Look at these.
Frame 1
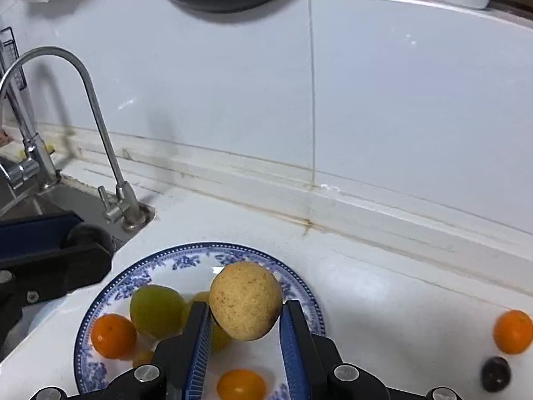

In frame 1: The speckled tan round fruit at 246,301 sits 0.113 m from the camera.
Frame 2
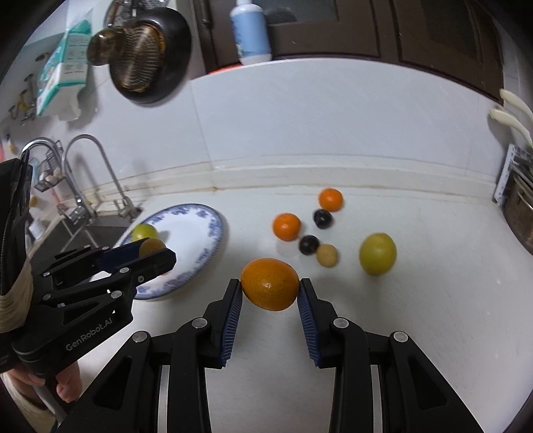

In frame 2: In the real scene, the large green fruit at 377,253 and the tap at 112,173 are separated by 0.533 m, point to point.
